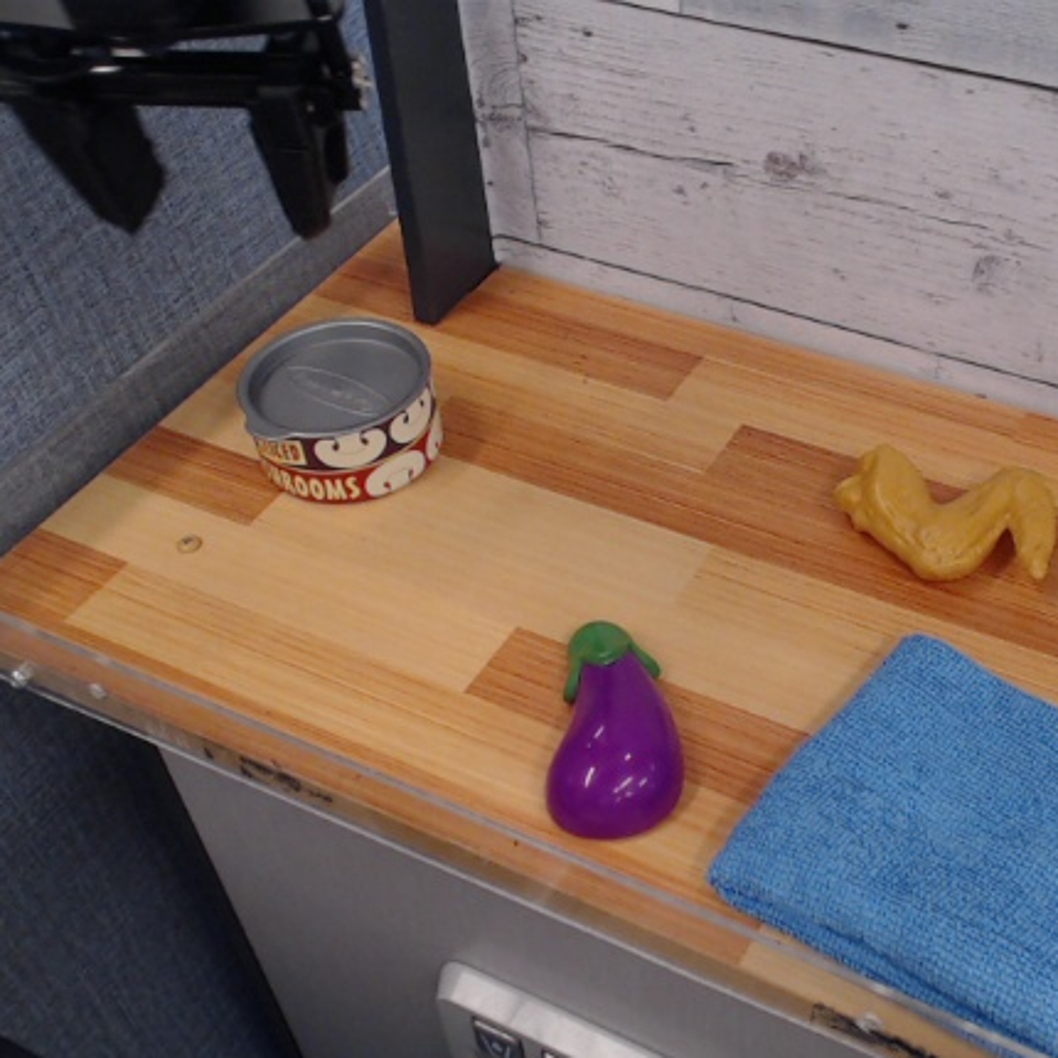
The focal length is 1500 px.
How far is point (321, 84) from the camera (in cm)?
37.5
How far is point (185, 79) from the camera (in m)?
0.379
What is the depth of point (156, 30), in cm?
36.0
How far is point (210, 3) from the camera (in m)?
0.365
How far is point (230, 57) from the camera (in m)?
0.382
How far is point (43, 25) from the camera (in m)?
0.366
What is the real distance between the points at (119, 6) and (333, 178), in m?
0.075
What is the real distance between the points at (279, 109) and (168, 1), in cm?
3.4
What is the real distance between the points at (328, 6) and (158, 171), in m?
0.099
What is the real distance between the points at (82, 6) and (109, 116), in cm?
5.3
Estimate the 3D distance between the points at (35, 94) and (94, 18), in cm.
3.2
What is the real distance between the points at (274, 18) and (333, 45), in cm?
1.5
